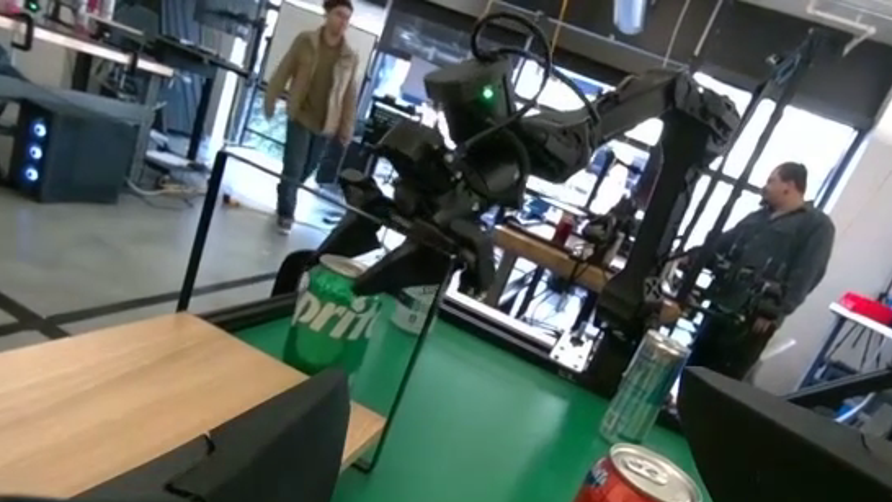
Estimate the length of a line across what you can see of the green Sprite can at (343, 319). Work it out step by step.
True size ≈ 6.3 cm
Endpoints: (296, 308), (371, 326)
Size in pixels = √((371 - 296)² + (326 - 308)²) = 77 px
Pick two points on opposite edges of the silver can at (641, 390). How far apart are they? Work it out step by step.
True size ≈ 5.6 cm
Endpoints: (620, 380), (666, 402)
Size in pixels = √((666 - 620)² + (402 - 380)²) = 51 px
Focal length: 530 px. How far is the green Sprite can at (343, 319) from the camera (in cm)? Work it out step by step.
Depth = focal length × true size / size in pixels = 530 × 6.3 / 77 = 43.4 cm
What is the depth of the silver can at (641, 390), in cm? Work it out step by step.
Depth = focal length × true size / size in pixels = 530 × 5.6 / 51 = 58.2 cm
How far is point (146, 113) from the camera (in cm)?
336.5
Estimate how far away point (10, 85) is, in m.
2.729
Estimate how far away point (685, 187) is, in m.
0.669
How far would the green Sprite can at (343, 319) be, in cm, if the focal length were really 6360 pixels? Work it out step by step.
Depth = focal length × true size / size in pixels = 6360 × 6.3 / 77 = 520.4 cm
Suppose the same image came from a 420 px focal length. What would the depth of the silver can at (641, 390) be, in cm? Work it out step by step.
Depth = focal length × true size / size in pixels = 420 × 5.6 / 51 = 46.1 cm
